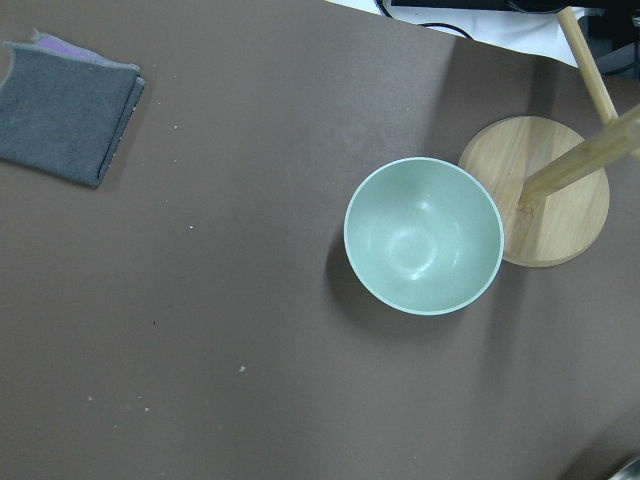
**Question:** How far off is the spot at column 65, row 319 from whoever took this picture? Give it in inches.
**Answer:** 16.3 in

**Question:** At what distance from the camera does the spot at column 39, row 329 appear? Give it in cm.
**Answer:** 41.0 cm

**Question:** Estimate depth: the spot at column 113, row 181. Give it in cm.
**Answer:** 43.9 cm

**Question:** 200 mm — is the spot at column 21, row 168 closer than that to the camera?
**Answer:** no

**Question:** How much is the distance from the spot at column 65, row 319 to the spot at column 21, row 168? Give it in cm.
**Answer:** 15.2 cm

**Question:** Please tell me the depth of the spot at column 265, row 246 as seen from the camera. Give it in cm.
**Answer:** 43.3 cm

